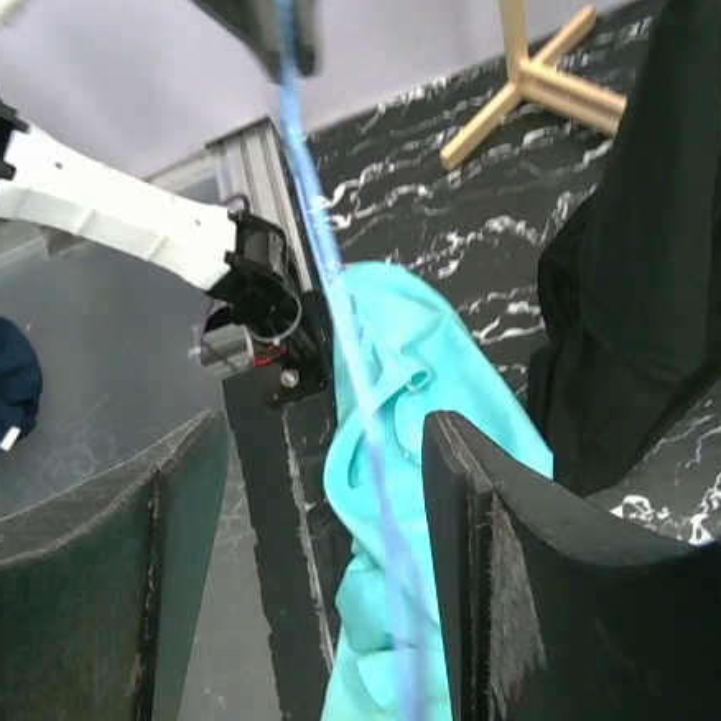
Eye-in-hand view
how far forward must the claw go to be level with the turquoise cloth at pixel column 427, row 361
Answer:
28.3 cm.
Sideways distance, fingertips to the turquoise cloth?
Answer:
Right by 7.4 cm.
